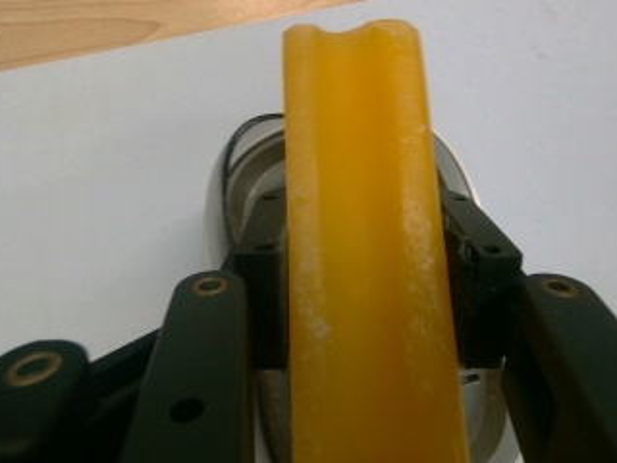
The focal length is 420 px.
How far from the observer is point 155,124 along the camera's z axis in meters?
0.185

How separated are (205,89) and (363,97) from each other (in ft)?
0.398

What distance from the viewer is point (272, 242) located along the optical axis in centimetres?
8.9

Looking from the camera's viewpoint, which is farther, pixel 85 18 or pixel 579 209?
pixel 85 18

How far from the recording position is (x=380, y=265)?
82mm

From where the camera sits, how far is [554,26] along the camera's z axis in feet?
0.725

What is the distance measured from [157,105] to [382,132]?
0.133 meters

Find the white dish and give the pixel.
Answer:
(218, 193)

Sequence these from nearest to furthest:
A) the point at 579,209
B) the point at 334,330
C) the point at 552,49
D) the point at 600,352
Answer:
the point at 600,352 < the point at 334,330 < the point at 579,209 < the point at 552,49

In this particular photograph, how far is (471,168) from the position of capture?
19.3cm

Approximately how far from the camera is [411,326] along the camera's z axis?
7.9 centimetres

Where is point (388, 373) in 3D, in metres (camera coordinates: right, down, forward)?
(0.015, 0.026, 0.077)

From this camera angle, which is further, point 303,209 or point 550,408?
point 303,209

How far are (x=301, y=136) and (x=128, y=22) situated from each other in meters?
0.179

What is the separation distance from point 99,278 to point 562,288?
157 millimetres

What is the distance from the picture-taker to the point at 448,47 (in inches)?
8.29

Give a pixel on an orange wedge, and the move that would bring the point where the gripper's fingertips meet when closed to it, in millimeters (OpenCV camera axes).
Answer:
(367, 261), offset (0, 10, -25)

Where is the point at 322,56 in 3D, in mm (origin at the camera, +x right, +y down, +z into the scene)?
(3, -39, 94)

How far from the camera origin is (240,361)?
61 mm
